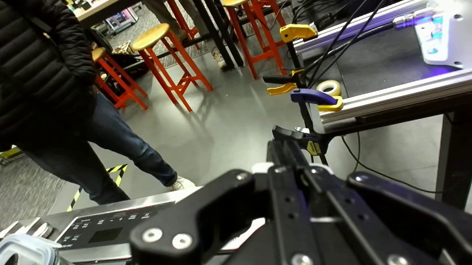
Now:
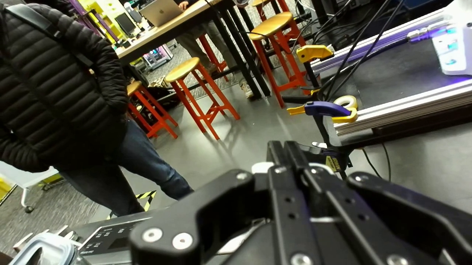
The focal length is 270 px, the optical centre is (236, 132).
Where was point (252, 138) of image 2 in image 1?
[225, 110]
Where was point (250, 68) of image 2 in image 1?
[223, 37]
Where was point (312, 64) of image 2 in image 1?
[295, 45]
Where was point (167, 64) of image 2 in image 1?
[132, 27]
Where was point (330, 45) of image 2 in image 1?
[313, 24]
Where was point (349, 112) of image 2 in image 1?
[335, 100]
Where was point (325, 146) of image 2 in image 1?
[308, 132]
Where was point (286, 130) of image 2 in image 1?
[259, 102]
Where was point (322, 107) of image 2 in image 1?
[309, 95]
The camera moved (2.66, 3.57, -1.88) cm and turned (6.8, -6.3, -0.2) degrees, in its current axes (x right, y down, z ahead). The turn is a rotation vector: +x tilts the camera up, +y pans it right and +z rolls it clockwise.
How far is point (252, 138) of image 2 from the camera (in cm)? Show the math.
In image 1: (225, 110)
Lens distortion: small
With the camera's turn undone = (225, 110) rotated by (-6.8, 6.3, 0.2) degrees = (255, 142)
Disparity in y = 142 − 138 = 4 px, too small to triangulate
Estimated depth ≈ 232.1 cm
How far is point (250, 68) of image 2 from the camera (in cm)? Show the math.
In image 1: (223, 37)
Lens distortion: small
With the camera's turn undone = (223, 37) rotated by (-6.8, 6.3, 0.2) degrees = (253, 72)
Disparity in y = 72 − 68 = 4 px, too small to triangulate
Estimated depth ≈ 254.7 cm
